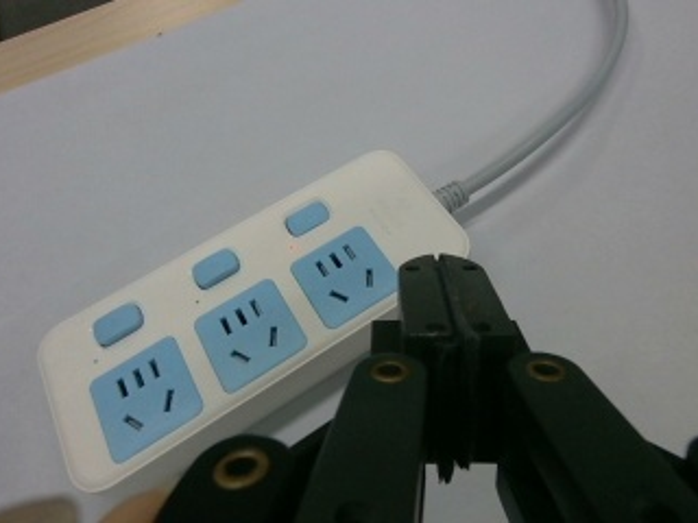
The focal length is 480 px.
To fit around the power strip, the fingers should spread 7.3 cm.
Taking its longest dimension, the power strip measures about 16.5 cm.
